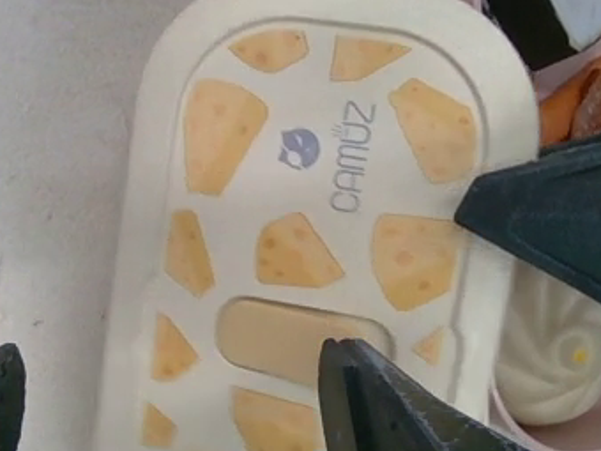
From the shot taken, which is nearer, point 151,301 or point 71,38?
point 151,301

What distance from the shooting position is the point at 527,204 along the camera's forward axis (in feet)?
0.57

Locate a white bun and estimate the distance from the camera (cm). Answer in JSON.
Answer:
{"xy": [555, 347], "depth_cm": 25.7}

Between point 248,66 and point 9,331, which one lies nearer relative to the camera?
point 248,66

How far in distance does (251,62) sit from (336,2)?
0.03m

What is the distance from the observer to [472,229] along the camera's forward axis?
181 mm

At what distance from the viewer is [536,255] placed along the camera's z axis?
0.576 ft

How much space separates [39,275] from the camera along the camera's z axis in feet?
0.81

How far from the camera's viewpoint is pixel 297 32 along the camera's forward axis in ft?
0.64

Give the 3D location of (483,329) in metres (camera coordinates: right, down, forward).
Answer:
(0.045, 0.026, 0.195)

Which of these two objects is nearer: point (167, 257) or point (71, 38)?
point (167, 257)

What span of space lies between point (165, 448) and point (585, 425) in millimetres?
154

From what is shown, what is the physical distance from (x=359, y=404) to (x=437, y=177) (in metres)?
0.08

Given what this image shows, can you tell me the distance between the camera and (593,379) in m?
0.26

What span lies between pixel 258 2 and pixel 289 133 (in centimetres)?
3.5

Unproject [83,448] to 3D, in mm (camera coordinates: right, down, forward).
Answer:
(-74, 76, 253)

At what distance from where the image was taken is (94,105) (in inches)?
9.79

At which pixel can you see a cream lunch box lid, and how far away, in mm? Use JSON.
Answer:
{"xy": [313, 239], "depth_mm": 197}

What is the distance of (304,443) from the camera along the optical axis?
0.667 ft
